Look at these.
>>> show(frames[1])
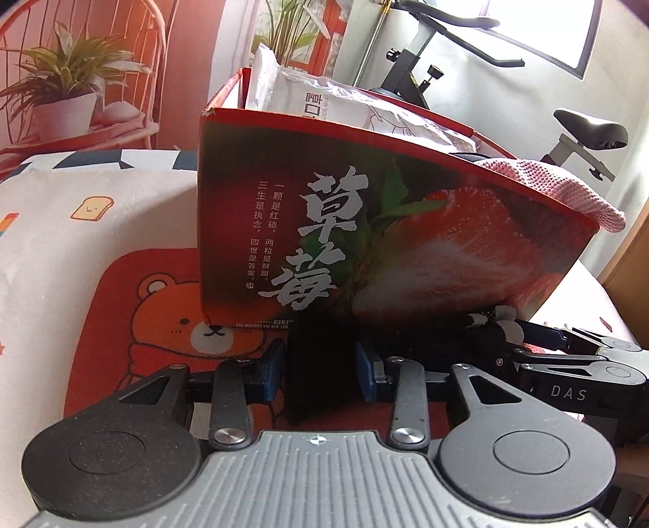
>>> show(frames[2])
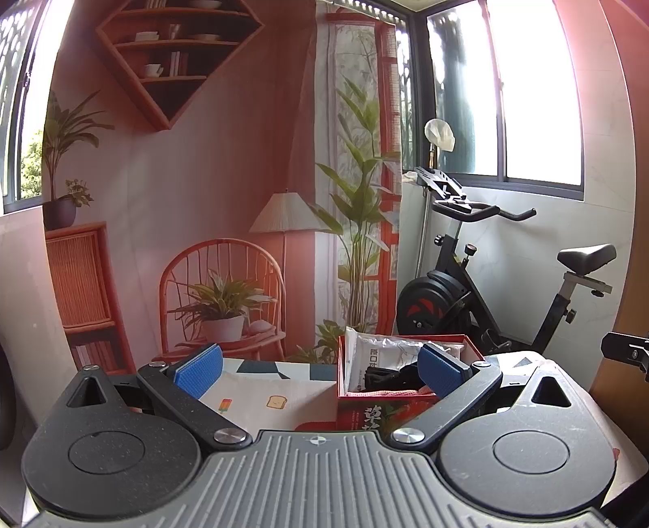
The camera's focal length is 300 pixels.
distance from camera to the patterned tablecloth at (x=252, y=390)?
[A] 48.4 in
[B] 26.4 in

[B]

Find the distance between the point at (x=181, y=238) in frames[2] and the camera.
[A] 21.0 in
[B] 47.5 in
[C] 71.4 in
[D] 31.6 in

[D]

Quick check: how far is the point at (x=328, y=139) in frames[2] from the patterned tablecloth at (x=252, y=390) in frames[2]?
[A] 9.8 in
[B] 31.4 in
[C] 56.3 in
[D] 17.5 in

[B]

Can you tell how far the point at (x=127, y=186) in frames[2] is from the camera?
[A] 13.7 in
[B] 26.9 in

[B]

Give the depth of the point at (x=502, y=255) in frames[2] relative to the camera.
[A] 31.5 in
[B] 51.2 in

[B]

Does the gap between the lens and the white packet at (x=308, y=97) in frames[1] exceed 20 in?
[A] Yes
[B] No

[B]

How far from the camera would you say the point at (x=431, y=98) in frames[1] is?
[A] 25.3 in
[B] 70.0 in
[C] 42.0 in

[C]

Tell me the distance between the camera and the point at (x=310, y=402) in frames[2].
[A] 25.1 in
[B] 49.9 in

[A]

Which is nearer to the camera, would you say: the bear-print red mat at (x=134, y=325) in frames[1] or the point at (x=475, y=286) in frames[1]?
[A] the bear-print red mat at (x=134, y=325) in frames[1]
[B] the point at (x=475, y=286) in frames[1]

[A]

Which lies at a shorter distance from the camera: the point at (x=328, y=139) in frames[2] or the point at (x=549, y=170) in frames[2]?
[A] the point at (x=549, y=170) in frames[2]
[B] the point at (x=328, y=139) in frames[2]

[B]

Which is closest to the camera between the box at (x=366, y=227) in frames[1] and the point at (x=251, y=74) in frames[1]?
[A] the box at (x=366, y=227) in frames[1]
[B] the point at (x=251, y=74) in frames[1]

[A]

